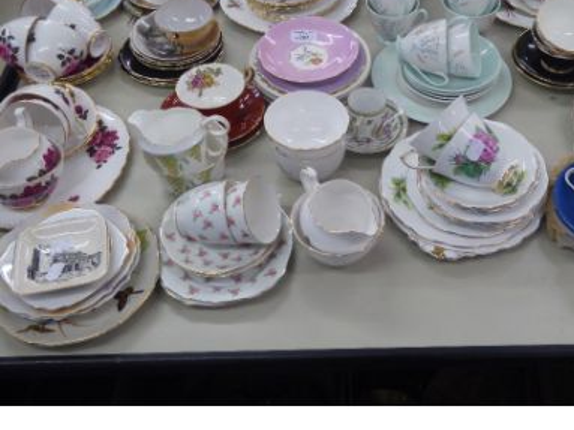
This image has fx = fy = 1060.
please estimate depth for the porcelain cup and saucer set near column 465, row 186 around 1.49 m
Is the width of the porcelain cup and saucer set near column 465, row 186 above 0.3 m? no
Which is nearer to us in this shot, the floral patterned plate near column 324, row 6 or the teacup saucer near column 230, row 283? the teacup saucer
